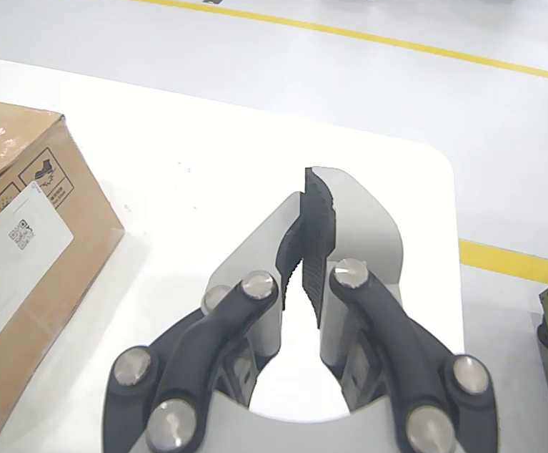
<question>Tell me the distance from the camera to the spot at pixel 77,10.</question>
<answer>209.0 centimeters</answer>
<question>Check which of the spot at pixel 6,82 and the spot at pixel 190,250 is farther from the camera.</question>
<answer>the spot at pixel 6,82</answer>
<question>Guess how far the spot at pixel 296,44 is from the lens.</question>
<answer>189.9 centimeters</answer>
